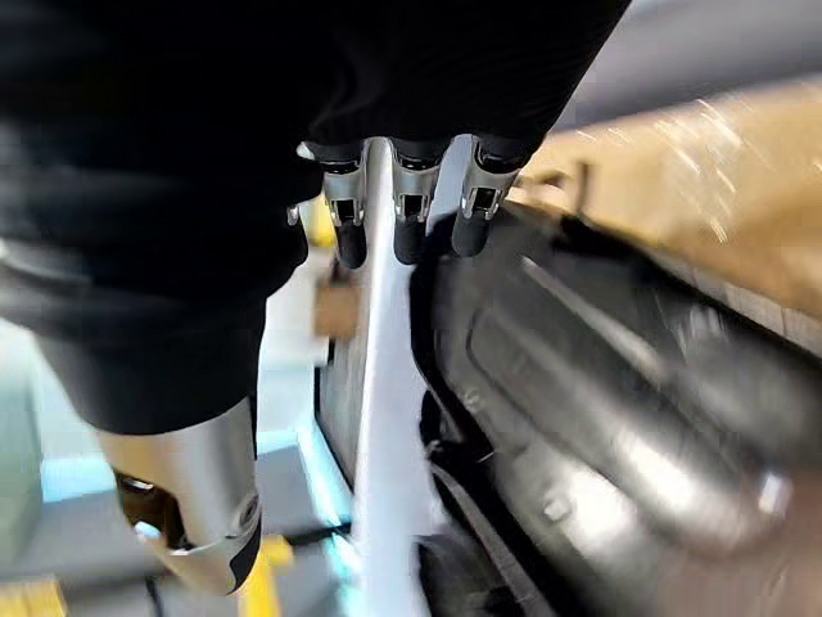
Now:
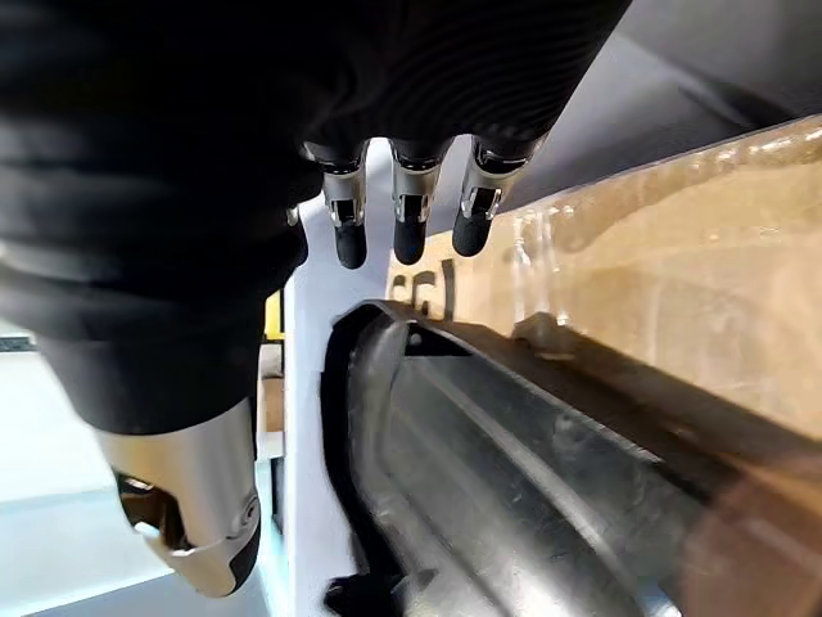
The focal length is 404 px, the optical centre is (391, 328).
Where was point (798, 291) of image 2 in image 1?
out of view
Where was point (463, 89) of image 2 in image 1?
on the gripper
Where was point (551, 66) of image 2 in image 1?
on the gripper
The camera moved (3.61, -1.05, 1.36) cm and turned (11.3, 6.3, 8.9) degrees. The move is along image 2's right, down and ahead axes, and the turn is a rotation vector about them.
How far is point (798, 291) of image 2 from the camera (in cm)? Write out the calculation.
Same point in image 1: out of view, so can't triangulate
Estimated depth ≈ 9.2 cm
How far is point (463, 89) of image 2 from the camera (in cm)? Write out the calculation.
Same point in image 1: it moves with the camera, so can't triangulate
Estimated depth ≈ 7.0 cm
